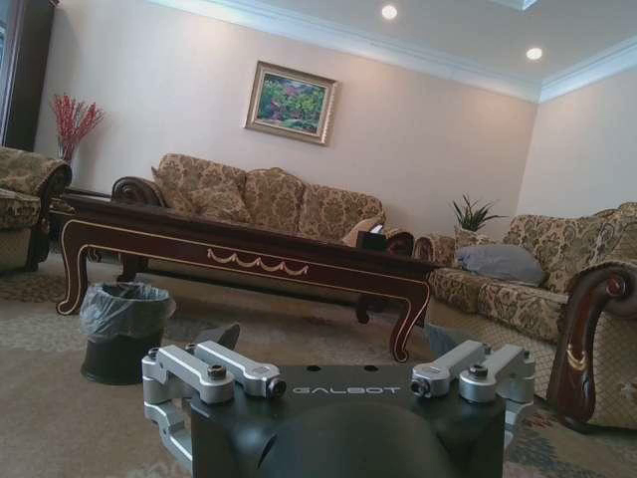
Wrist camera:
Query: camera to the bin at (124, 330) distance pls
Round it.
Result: 4 feet
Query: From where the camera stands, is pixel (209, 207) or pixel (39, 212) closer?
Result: pixel (39, 212)
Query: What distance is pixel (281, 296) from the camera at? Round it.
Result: 10 feet
